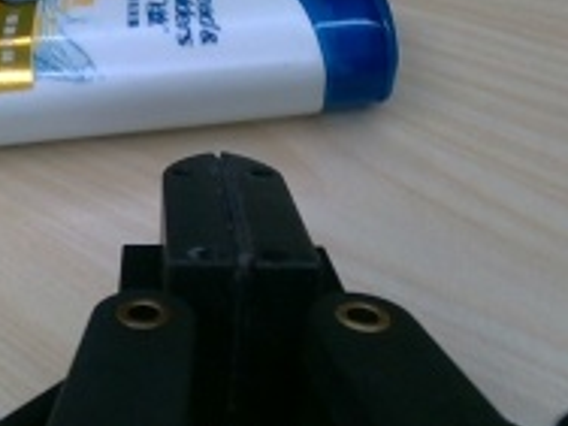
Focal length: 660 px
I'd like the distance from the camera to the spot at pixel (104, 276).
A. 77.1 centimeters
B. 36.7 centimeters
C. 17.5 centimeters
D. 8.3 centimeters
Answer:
C
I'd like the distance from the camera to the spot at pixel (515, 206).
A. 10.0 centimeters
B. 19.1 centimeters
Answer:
B
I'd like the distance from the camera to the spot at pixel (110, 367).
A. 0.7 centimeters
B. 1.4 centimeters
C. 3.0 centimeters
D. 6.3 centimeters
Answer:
D
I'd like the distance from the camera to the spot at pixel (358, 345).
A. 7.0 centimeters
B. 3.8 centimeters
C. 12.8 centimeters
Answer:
A
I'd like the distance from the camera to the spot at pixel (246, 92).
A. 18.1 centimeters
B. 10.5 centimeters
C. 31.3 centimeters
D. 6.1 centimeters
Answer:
A
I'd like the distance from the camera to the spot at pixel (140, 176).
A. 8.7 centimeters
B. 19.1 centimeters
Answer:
B
